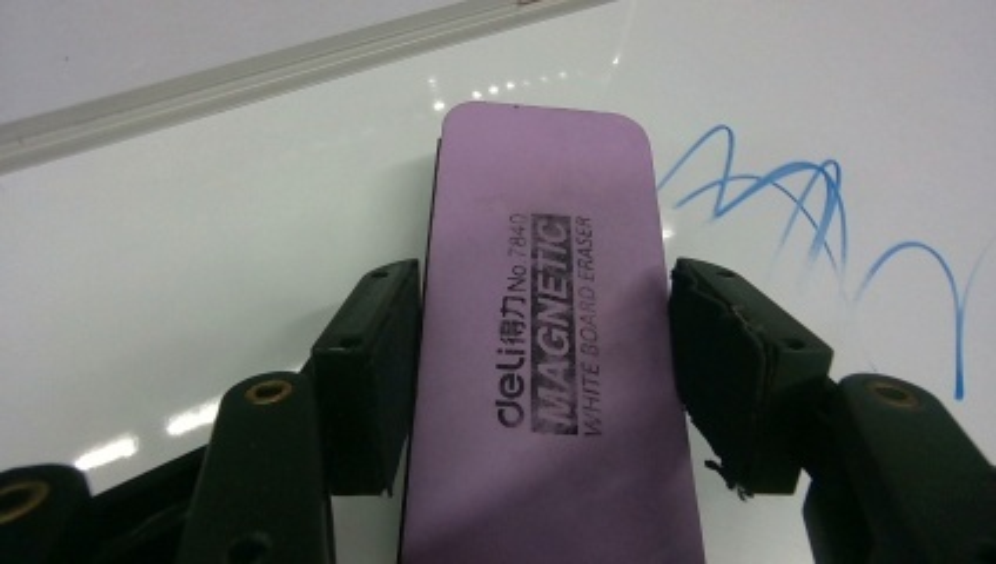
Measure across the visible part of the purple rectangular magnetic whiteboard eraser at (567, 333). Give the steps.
True span ≈ 4.3 cm
Edges: (424, 333), (668, 333)
Span in the image = 668 − 424 = 244 px
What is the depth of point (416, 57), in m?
0.170
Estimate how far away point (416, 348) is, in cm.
9.0
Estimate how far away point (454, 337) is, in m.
0.087
